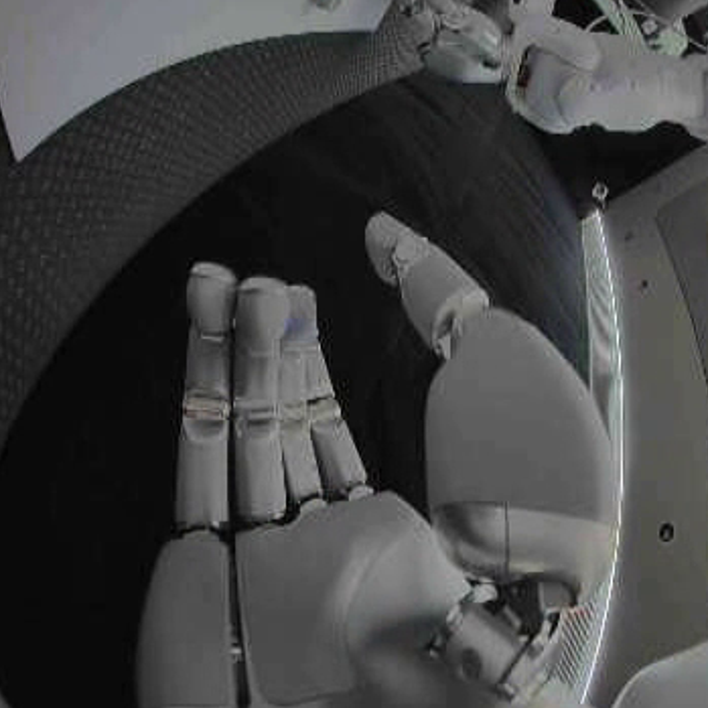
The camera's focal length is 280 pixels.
1. Give me the depth of the surface at [325, 37].
216 mm
2. For this image, determine the depth of the surface at [175, 126].
156 mm
3. what depth is the surface at [303, 63] at
228 mm
4. Based on this photo, what's the distance between the surface at [325, 37] and the surface at [222, 165]?
159 mm
5. Which one is deeper in the image, the surface at [349, 29] or the surface at [299, 102]?
The surface at [299, 102]
